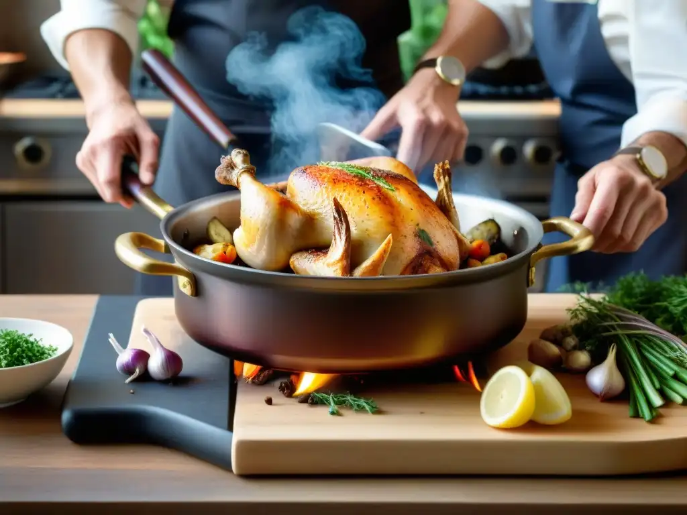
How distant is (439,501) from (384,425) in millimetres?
122

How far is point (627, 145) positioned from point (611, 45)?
0.52 meters

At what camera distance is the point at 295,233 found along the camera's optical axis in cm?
117

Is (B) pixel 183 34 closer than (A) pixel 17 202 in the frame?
Yes

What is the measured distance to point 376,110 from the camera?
7.07ft

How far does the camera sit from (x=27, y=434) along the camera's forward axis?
1106 mm

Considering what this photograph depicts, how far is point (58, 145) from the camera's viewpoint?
9.53 ft

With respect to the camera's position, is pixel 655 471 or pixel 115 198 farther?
pixel 115 198

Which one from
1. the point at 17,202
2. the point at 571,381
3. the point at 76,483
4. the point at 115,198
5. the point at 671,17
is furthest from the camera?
the point at 17,202

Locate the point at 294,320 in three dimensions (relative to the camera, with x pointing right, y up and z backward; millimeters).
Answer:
(-62, -80, -1063)

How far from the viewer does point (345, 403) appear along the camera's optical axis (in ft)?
3.63

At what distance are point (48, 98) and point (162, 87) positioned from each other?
1475mm

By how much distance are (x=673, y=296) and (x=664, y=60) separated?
2.47 feet

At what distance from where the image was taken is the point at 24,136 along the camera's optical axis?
2869mm

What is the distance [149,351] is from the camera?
1.29m

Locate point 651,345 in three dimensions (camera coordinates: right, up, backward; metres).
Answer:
(0.46, -0.13, -1.24)

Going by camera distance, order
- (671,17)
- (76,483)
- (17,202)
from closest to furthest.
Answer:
(76,483) → (671,17) → (17,202)

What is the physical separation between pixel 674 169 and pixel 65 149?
6.64ft

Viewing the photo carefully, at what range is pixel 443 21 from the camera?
2527 mm

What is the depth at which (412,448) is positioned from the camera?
3.33 feet

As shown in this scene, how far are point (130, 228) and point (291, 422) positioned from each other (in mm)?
2123

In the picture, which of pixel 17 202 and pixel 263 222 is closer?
pixel 263 222

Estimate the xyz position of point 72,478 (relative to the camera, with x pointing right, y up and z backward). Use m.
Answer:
(-0.32, -0.26, -1.00)
